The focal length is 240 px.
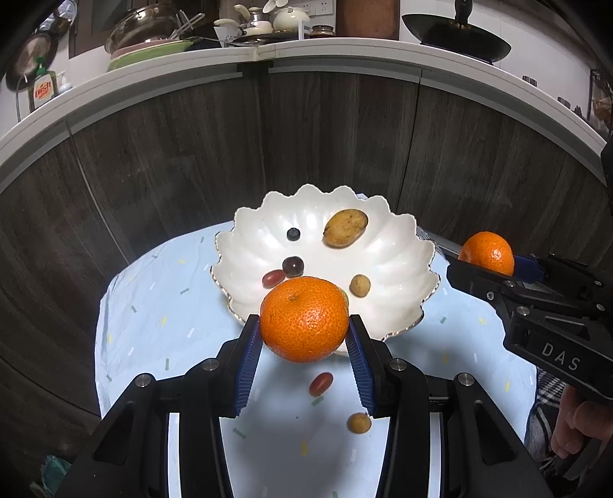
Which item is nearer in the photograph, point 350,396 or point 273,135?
point 350,396

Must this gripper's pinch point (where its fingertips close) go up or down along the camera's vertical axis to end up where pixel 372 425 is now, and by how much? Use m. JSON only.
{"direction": "down", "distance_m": 0.135}

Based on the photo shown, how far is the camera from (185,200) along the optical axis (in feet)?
1.51

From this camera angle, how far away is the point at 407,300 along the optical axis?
26.5cm

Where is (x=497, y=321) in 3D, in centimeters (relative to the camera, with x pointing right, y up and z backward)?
(28.8, -9.3, -25.3)

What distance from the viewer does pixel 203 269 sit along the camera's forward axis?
0.34 m

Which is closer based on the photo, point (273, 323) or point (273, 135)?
point (273, 323)

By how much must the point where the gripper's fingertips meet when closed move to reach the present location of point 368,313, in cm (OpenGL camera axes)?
(8.1, -3.3, -15.0)

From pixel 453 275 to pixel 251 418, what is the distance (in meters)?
0.23

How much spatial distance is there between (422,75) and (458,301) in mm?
387

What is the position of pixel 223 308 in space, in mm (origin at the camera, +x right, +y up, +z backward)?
(-107, -65, -296)

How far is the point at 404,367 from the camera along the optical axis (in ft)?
0.24

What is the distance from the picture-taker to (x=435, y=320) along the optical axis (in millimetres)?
273

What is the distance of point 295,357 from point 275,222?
0.29m

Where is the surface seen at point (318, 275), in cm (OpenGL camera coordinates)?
(2.0, -2.2, -33.0)

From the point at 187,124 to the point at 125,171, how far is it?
0.16 m

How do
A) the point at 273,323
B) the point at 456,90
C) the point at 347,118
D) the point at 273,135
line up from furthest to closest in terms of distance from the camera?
the point at 273,135 > the point at 347,118 > the point at 456,90 > the point at 273,323

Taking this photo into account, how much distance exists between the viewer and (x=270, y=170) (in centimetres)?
63.4

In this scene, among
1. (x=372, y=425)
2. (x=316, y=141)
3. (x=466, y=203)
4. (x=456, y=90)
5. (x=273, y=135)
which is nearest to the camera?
(x=372, y=425)

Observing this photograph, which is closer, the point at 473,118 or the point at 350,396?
the point at 350,396

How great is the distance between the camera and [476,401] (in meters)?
0.05

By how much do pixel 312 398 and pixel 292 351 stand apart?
15.6 centimetres

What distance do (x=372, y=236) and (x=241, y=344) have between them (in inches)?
12.41

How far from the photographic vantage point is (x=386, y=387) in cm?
6.9

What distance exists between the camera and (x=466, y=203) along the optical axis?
0.38 metres

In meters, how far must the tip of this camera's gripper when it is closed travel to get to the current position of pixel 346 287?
0.19

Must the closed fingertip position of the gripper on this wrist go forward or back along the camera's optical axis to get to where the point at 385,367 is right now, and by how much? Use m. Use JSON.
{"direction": "back", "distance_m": 0.055}
